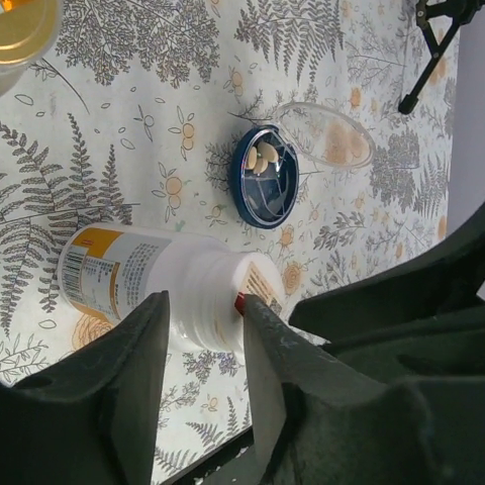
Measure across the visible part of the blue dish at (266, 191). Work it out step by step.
True size ≈ 7.2 cm
Edges: (264, 125), (264, 227)
Apparent size = 227 - 125 = 102 px
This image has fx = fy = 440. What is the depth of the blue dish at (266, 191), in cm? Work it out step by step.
Depth = focal length * true size / apparent size = 440 * 7.2 / 102 = 31.1 cm
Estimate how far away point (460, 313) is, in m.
0.16
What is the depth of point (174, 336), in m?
0.16
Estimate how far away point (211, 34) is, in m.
0.28
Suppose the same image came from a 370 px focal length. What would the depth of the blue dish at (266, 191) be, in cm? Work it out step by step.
Depth = focal length * true size / apparent size = 370 * 7.2 / 102 = 26.1 cm
